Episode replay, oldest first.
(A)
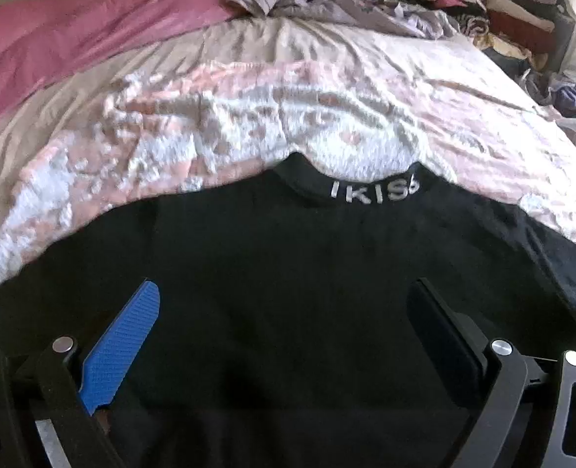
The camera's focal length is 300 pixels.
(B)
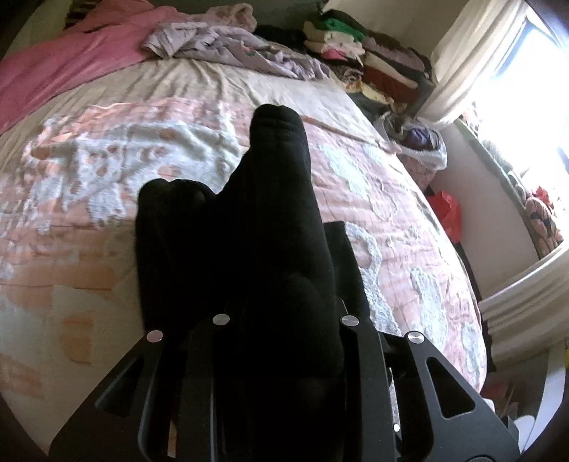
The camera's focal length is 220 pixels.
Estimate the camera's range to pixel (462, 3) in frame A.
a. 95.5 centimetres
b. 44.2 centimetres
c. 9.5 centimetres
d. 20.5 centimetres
a
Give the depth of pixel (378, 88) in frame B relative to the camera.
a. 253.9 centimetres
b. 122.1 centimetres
b
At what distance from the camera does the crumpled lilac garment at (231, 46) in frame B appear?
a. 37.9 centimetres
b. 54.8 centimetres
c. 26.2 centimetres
b
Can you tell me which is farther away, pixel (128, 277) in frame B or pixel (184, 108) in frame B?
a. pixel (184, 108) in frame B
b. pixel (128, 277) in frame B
a
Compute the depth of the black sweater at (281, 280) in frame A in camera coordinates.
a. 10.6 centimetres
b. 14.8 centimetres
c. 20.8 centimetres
c
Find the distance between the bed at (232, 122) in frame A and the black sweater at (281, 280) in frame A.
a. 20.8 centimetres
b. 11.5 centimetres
a
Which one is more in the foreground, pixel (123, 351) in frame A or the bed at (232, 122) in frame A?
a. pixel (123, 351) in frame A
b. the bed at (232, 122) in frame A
a
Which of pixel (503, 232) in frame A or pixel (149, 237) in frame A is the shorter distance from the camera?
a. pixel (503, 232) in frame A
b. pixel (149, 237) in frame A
b
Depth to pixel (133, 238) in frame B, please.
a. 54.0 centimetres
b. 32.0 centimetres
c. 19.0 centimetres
c
